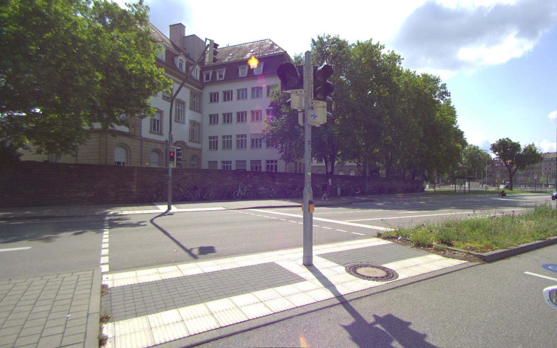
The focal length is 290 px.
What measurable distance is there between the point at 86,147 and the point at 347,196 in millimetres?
26184

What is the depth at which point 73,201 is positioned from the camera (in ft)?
53.2

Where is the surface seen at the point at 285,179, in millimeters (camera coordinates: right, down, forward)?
(490, 253, 26439)

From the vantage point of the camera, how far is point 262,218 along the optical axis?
35.8ft

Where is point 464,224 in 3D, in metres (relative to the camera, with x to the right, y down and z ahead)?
(4.95, 1.26, 7.70)

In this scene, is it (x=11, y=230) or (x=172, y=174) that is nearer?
(x=11, y=230)

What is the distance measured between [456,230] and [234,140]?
35.3 metres

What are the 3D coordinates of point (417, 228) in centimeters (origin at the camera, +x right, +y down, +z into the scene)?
(348, 129, 728)

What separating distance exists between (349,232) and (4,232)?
943 cm

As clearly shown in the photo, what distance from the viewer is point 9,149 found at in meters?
14.5

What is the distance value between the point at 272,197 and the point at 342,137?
960cm

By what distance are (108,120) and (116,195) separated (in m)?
4.65

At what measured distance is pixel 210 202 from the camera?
18.3 metres

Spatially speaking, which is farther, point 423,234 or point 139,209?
point 139,209

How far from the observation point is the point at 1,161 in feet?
46.9

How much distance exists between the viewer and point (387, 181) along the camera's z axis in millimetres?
40852

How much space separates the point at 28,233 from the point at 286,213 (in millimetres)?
8545

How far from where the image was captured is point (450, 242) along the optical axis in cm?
600

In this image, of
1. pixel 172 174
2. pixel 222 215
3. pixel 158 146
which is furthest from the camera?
pixel 158 146

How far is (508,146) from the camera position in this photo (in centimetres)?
5946

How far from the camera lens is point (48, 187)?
15.5m

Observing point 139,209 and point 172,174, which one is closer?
point 139,209

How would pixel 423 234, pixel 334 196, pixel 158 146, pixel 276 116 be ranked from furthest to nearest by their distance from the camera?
1. pixel 158 146
2. pixel 276 116
3. pixel 334 196
4. pixel 423 234
